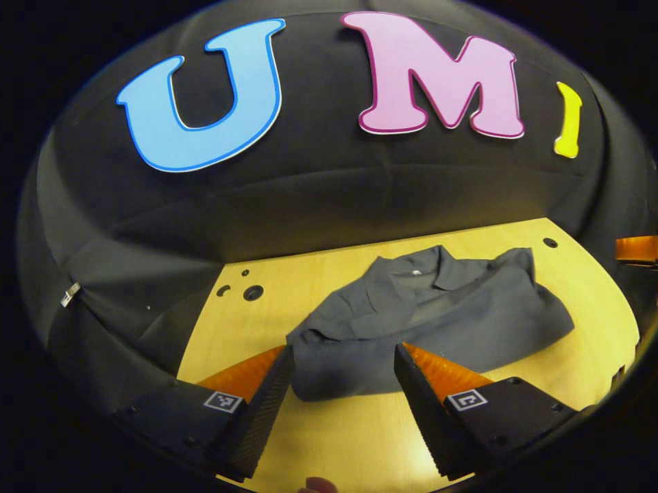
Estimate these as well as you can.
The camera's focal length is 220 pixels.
farther of pixel column 258, row 245 and pixel column 377, row 198: Pixel column 258, row 245
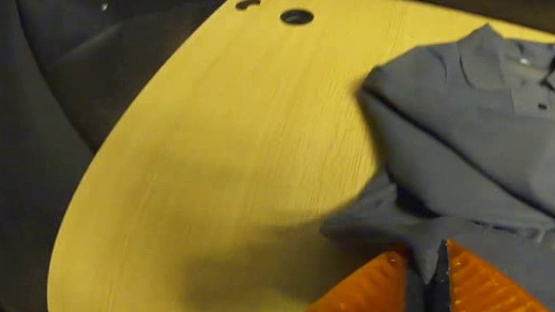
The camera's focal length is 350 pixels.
farther of pixel column 354, row 232 and pixel column 295, row 20: Pixel column 295, row 20
